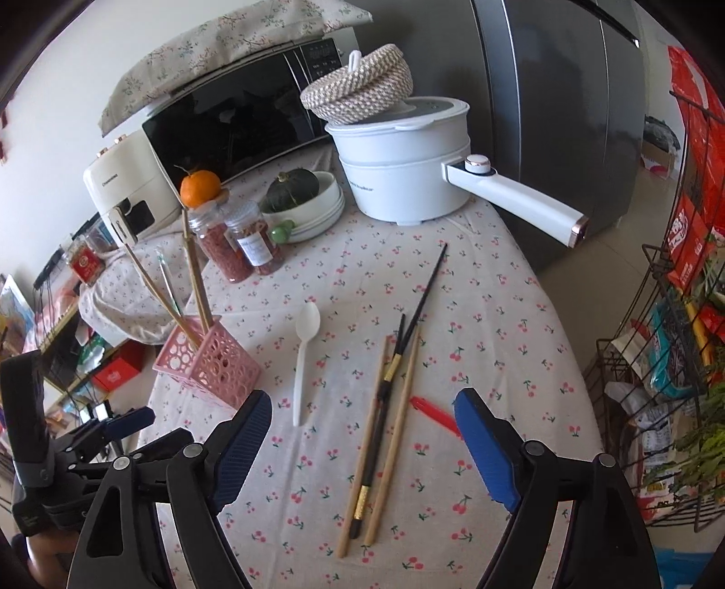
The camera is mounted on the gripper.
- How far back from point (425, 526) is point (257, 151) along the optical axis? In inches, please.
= 12.6
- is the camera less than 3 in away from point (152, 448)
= no
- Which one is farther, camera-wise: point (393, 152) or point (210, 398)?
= point (393, 152)
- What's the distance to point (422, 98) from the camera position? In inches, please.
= 15.1
